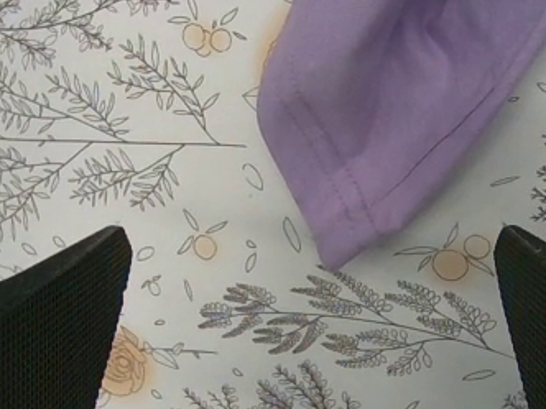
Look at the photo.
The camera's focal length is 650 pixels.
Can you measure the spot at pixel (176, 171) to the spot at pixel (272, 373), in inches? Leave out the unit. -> 3.2
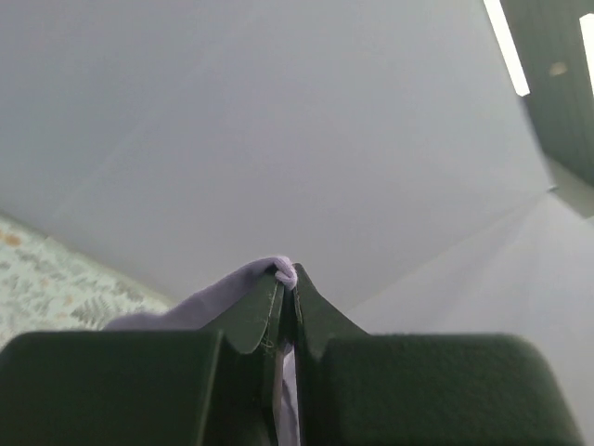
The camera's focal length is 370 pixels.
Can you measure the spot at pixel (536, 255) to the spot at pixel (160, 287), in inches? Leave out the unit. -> 38.6
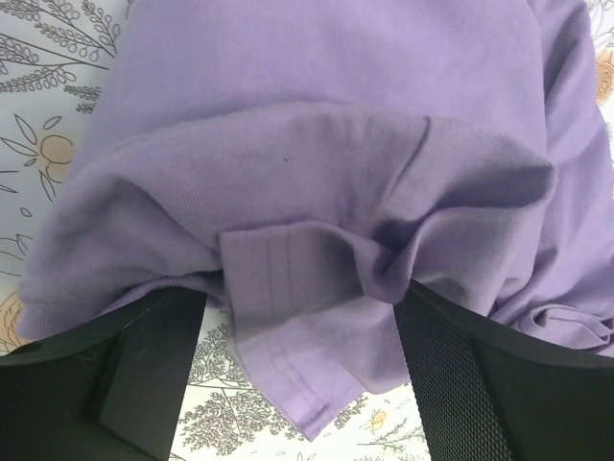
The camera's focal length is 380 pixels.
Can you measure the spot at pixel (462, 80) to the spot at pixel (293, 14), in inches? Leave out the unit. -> 3.1
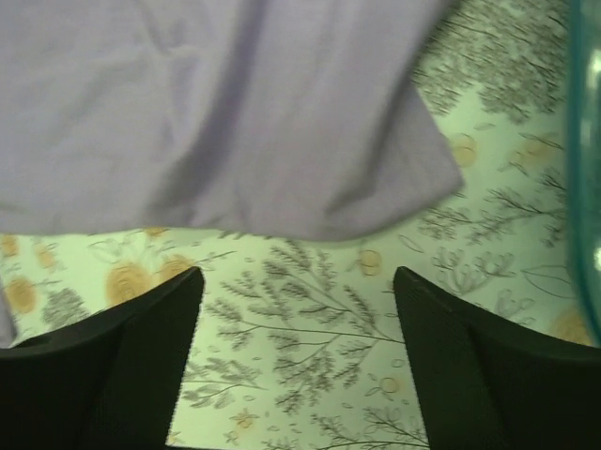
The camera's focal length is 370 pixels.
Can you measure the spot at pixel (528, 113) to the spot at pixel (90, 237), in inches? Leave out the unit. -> 10.4
